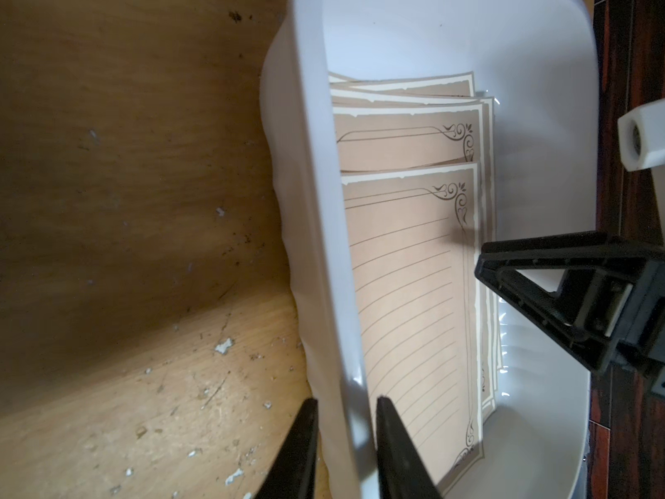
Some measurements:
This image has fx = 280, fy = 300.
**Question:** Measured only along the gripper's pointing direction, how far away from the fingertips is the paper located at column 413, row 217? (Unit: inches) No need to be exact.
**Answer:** 4in

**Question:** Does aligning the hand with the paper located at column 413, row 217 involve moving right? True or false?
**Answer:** True

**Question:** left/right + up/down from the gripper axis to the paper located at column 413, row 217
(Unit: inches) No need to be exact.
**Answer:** 2in right; 1in up

